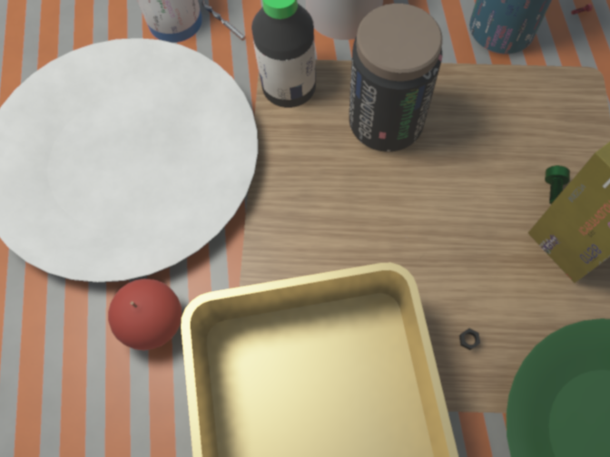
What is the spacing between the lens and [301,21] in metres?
0.531

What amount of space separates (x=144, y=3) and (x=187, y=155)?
16.0 centimetres

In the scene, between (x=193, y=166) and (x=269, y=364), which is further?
(x=193, y=166)

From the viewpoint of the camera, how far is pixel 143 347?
0.502m

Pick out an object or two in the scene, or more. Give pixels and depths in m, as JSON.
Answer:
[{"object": "jar", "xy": [393, 75], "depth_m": 0.482}, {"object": "bottle", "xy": [285, 52], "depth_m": 0.539}, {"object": "nut", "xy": [465, 343], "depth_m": 0.515}]

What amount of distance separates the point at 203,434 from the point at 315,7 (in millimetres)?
432

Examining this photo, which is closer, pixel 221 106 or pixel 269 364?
pixel 269 364

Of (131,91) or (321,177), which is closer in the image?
(321,177)

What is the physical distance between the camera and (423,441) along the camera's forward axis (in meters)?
0.492

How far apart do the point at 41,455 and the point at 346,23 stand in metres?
0.495

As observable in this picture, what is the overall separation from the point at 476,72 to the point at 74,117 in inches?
16.49

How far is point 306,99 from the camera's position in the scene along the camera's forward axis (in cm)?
61.9

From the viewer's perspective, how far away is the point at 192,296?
0.550 metres

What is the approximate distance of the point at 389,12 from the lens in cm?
49.8

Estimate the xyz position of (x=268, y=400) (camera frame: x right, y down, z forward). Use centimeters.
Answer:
(-3.1, 14.6, 51.0)

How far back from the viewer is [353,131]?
597 millimetres

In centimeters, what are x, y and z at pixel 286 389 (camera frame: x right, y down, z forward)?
(-1.6, 13.8, 51.3)

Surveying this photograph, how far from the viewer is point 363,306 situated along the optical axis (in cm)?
53.7
